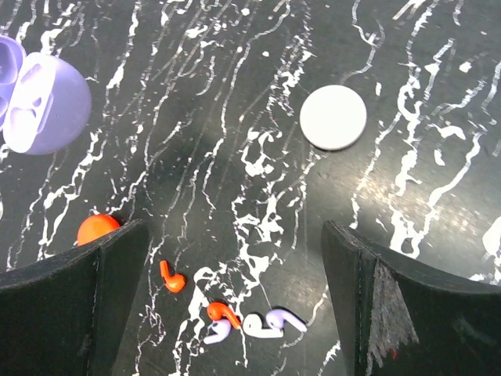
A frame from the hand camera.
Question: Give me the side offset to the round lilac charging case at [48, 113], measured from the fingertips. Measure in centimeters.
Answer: Left 8.6 cm

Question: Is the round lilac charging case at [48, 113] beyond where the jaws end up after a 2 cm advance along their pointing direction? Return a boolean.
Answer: True

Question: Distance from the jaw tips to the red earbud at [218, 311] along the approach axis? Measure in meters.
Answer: 0.007 m

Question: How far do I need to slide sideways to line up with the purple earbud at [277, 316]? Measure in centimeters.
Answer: Right 2.9 cm

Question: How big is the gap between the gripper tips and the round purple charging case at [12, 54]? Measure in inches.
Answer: 5.0 in

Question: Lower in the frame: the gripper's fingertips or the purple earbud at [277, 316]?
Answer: The purple earbud at [277, 316]

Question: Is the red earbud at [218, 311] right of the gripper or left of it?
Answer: Left

